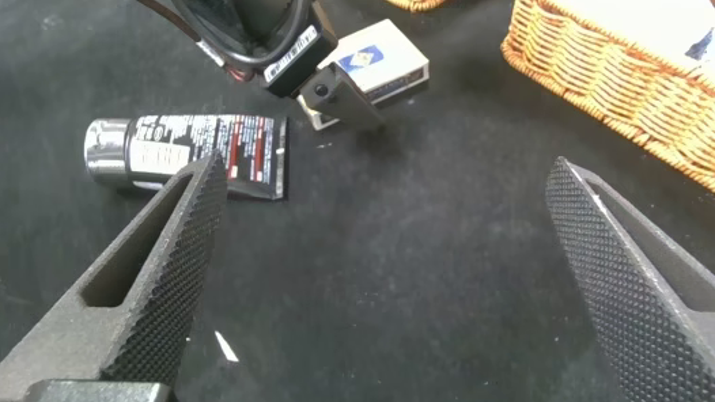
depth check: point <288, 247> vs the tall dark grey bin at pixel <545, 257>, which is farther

No tall dark grey bin visible.

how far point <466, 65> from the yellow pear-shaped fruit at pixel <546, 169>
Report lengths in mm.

Yellow pear-shaped fruit not visible.

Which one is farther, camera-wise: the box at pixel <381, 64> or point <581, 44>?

box at pixel <381, 64>

